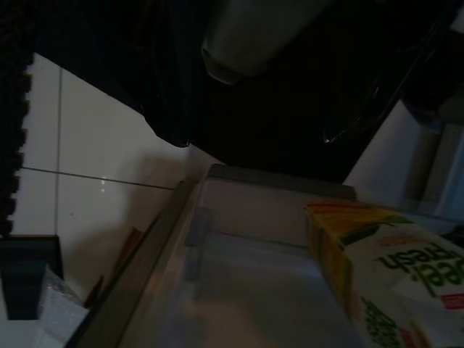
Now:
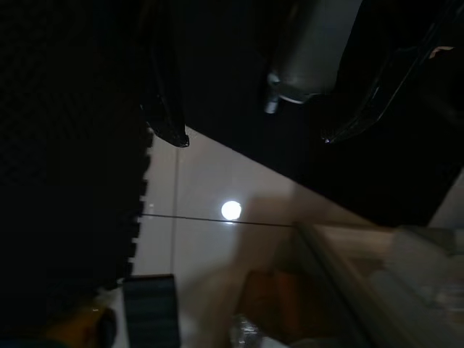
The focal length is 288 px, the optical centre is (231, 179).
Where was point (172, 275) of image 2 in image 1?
[56, 236]
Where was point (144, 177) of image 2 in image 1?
[23, 127]
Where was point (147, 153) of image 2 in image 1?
[25, 99]
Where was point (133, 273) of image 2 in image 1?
[13, 232]
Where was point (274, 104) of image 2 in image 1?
hidden
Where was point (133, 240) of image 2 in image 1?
[11, 195]
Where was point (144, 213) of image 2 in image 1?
[24, 166]
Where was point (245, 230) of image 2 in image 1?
[135, 191]
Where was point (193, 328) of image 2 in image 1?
[82, 296]
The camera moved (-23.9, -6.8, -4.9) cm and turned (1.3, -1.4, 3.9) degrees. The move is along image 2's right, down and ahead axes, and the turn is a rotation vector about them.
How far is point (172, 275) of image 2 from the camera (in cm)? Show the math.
In image 1: (56, 236)
Lens distortion: small
Corrected for the turn = (56, 236) rotated by (-1.3, 1.4, -3.9) degrees = (69, 253)
Parallax in x = 69 - 172 = -103 px
Pixels from centre = 69 - 231 = -162 px
Depth = (focal length * move right - pixels from centre * move ahead) / parallax = (288 * (-23.9) - (-162) * (-4.9)) / (-103) = (-6883.2 - 793.8) / (-103) = -7677 / (-103) = 74.5 cm
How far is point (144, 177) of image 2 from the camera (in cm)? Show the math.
In image 1: (23, 127)
Lens distortion: small
Corrected for the turn = (23, 127) rotated by (-1.3, 1.4, -3.9) degrees = (31, 148)
Parallax in x = 31 - 144 = -113 px
Pixels from centre = 31 - 231 = -200 px
Depth = (focal length * move right - pixels from centre * move ahead) / parallax = (288 * (-23.9) - (-200) * (-4.9)) / (-113) = (-6883.2 - 980) / (-113) = -7863.2 / (-113) = 69.6 cm
